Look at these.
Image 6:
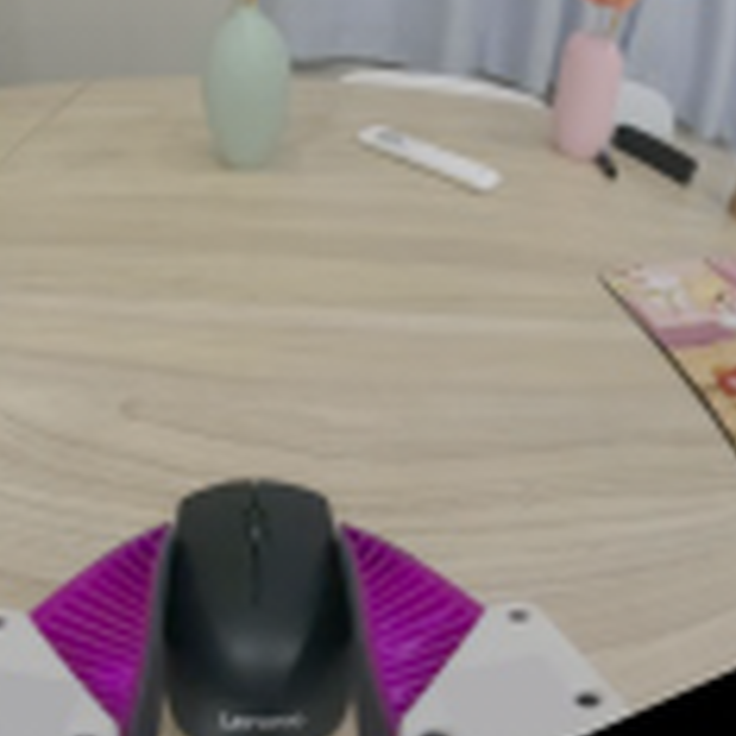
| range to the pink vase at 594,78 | 495 millimeters |
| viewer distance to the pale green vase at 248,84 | 368 millimeters |
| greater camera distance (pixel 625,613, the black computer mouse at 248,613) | Pixel 625,613 |
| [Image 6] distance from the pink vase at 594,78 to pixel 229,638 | 599 millimeters |
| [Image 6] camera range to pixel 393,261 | 354 millimeters |
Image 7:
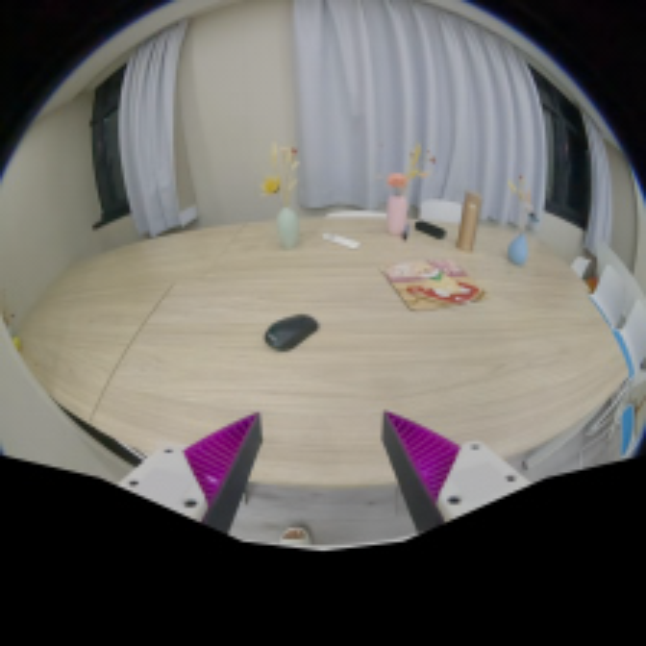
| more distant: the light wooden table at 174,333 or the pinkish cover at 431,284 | The pinkish cover |
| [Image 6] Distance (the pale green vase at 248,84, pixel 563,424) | 320 millimeters |
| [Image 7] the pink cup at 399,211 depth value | 780 millimeters |
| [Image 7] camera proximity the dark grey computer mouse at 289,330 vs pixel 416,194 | The dark grey computer mouse at 289,330 |
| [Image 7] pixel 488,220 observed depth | 1321 millimeters |
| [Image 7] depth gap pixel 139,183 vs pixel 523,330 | 519 millimeters |
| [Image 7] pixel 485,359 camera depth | 415 millimeters |
